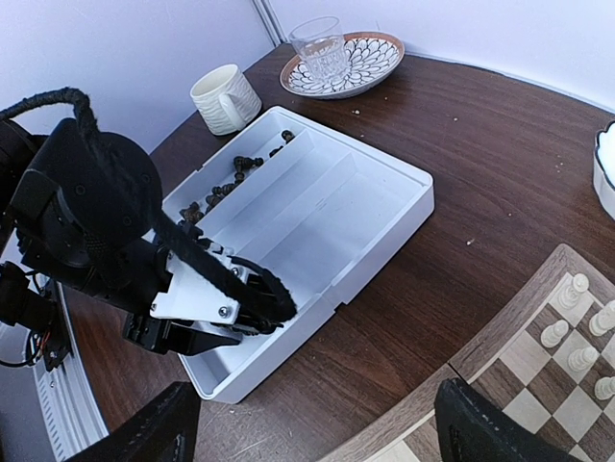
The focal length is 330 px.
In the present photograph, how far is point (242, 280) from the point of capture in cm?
19.2

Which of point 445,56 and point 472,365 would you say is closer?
point 472,365

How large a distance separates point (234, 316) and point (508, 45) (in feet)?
1.639

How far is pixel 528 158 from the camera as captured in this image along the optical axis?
0.989 ft

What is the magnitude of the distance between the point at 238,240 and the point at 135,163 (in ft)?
0.757

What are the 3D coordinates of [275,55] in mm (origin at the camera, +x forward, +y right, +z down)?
(661, -83, -388)

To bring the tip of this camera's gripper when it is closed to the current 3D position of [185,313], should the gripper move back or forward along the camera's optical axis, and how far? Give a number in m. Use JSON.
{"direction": "forward", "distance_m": 0.101}

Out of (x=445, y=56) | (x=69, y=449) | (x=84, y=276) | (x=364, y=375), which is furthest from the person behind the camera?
(x=445, y=56)

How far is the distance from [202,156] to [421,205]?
0.374m

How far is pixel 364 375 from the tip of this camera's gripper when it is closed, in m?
0.171

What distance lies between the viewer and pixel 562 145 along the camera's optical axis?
292mm

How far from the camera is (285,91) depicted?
1.771 feet

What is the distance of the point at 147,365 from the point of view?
12.51 inches

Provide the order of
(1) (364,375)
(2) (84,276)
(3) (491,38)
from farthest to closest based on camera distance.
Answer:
(3) (491,38) > (1) (364,375) > (2) (84,276)

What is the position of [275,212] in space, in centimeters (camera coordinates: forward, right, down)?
(37.4, -4.3, -1.8)

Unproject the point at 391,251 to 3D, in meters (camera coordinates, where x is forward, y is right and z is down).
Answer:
(0.287, 0.071, 0.021)

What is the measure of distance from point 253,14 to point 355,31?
0.282m

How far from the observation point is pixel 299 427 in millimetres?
235

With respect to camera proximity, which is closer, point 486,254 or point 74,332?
point 486,254

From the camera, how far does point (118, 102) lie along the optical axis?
0.545 m

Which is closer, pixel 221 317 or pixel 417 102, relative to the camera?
pixel 221 317

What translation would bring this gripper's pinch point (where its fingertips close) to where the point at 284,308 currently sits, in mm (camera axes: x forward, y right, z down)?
(106, -19, -5)

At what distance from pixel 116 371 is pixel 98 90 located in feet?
1.681

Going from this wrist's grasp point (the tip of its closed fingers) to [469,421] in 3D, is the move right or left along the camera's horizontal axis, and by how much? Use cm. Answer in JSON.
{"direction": "right", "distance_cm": 4.1}

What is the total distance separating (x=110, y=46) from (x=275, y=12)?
395 millimetres

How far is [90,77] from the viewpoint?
48.2 centimetres

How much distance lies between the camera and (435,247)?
287mm
